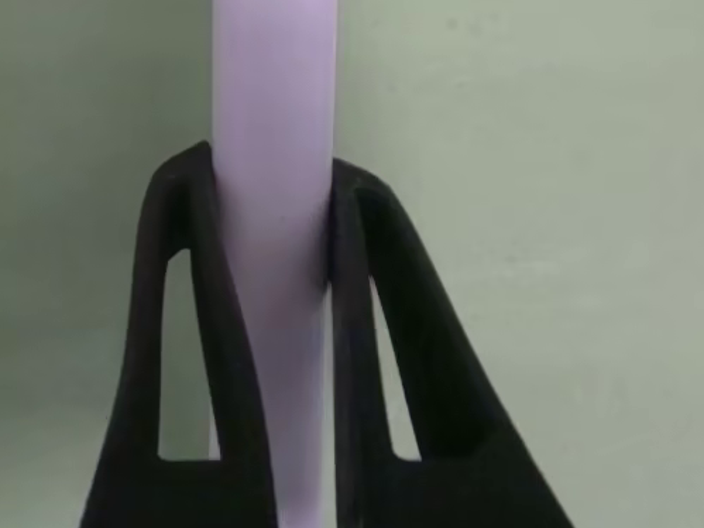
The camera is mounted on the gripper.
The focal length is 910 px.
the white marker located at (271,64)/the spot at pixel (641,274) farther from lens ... The spot at pixel (641,274).
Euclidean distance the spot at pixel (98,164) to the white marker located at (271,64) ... 3.3 cm.
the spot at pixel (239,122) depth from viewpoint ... 14.4 cm.
